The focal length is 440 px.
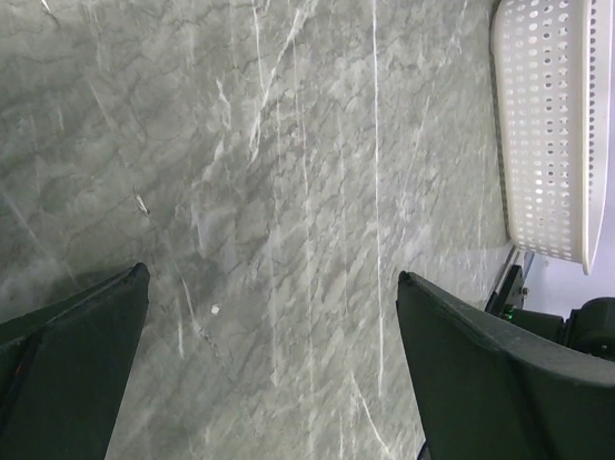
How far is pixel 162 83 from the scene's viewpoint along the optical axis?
15.3 cm

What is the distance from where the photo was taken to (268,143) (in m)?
0.199

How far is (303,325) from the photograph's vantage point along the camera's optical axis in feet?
0.752

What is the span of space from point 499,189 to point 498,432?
484 millimetres

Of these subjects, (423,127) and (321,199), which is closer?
(321,199)

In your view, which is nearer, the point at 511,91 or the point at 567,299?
the point at 511,91

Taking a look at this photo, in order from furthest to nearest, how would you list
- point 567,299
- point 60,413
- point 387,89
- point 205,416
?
point 567,299
point 387,89
point 205,416
point 60,413

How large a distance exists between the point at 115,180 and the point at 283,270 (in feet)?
0.314

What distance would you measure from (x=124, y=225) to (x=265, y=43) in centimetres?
10.4

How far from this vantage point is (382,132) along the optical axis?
0.927ft

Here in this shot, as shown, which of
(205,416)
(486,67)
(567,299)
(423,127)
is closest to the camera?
(205,416)

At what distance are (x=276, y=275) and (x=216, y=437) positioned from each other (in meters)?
0.076

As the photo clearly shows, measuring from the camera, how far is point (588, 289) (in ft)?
2.488

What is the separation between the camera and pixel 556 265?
76.7 cm

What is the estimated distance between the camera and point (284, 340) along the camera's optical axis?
0.713 feet

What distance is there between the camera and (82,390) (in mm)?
102

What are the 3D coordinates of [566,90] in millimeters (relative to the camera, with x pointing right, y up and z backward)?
(242, 130, -413)

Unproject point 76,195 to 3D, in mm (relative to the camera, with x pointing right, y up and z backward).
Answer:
(-72, 11, -131)

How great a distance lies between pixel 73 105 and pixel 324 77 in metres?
0.135

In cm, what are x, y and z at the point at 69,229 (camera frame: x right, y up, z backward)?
(-7.3, 0.0, -13.0)

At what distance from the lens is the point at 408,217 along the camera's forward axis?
32.2 centimetres

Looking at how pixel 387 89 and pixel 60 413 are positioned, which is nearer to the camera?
pixel 60 413

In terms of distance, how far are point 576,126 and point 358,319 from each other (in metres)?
0.309
